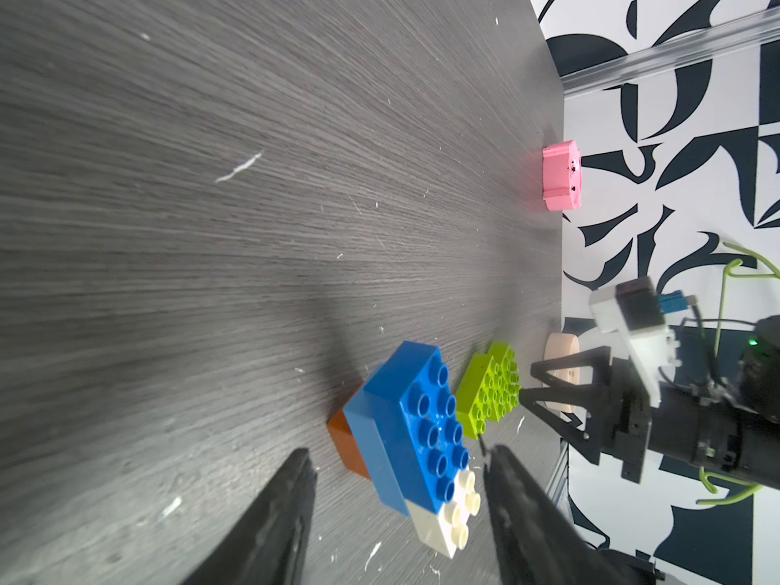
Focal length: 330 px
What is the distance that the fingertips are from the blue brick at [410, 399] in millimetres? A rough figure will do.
roughly 32mm
